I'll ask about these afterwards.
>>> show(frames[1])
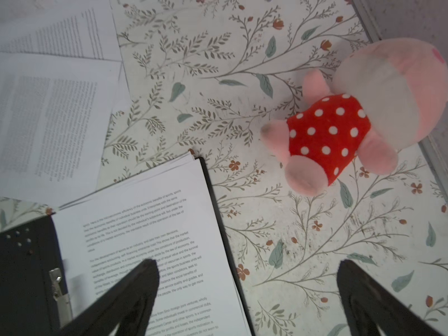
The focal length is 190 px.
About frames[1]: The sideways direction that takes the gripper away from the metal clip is right.
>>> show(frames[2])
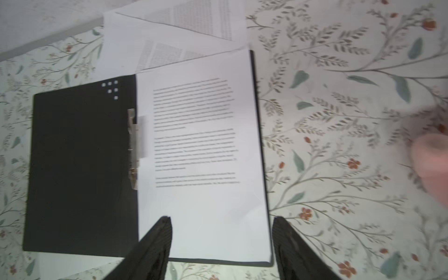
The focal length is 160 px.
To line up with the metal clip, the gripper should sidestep left.
